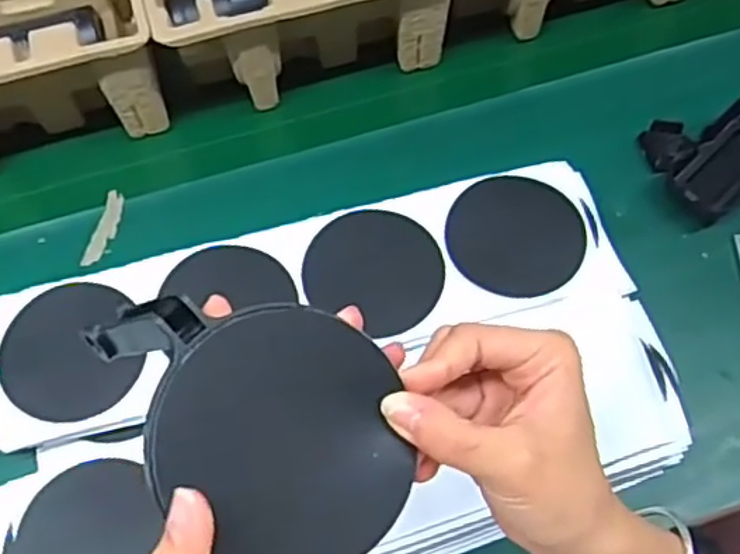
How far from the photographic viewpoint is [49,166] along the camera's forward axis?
0.65 metres

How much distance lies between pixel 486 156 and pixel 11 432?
40.7 cm

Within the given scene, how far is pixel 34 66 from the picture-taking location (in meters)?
0.54

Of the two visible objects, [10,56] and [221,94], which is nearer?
[10,56]

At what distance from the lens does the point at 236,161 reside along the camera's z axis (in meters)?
0.65

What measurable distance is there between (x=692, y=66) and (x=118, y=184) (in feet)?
1.53

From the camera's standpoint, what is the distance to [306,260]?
0.53 meters

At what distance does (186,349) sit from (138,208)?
1.148 feet

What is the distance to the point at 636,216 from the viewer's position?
1.876 feet

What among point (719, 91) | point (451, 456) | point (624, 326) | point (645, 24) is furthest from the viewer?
point (645, 24)

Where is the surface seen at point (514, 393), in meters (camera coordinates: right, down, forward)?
(0.060, 0.048, 0.325)

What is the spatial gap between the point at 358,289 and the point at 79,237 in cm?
22.1

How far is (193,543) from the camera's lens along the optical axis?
255 millimetres

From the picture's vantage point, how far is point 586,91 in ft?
2.09

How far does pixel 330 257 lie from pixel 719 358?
274 mm

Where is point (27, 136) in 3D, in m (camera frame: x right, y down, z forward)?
(-0.274, -0.112, 0.642)

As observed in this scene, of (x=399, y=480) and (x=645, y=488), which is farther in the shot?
(x=645, y=488)

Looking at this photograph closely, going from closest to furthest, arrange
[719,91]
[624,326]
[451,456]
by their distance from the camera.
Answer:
[451,456] < [624,326] < [719,91]

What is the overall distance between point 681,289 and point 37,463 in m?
0.45

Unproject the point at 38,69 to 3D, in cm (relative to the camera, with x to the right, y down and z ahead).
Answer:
(-22.2, -13.9, 53.9)

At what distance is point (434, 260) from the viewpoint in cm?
53.2

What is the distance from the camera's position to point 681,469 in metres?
0.51
